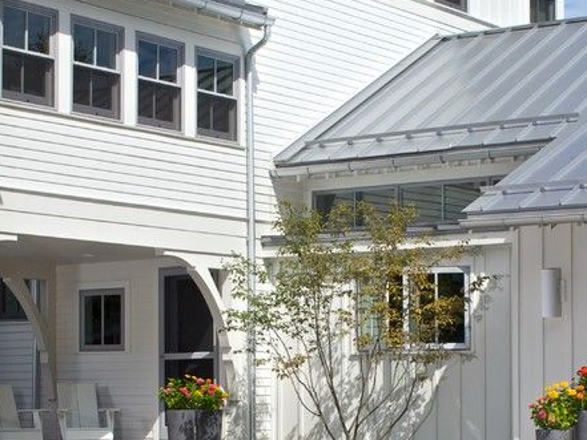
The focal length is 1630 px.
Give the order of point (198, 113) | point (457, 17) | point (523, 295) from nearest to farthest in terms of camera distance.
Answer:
point (523, 295) → point (198, 113) → point (457, 17)

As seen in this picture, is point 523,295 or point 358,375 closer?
point 523,295

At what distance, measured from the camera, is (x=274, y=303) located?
18602 mm

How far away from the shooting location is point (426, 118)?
2004 cm

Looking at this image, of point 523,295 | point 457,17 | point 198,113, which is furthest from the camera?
point 457,17

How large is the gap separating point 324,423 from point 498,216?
4.55 meters

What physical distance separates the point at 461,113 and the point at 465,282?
2.24 m

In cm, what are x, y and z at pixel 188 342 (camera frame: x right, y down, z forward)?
(-134, 156, 2095)

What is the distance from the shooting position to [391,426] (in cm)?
1883

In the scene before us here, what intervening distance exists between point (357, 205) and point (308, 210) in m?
0.99

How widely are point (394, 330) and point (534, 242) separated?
2.18 meters

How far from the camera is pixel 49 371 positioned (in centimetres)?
2204

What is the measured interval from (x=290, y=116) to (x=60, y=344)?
4584 millimetres

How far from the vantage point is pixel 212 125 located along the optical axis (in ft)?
64.3

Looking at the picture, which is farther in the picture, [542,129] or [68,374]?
[68,374]

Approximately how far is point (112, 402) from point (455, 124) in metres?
5.94

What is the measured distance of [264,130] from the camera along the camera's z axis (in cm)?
2025

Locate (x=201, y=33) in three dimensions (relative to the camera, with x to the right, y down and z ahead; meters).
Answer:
(-1.10, -2.22, 19.36)

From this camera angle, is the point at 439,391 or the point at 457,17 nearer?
the point at 439,391

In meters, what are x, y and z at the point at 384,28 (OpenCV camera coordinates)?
(1.26, -2.66, 22.48)

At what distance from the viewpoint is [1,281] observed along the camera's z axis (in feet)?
78.8

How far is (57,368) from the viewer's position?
22.2m

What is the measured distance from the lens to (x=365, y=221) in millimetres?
19169
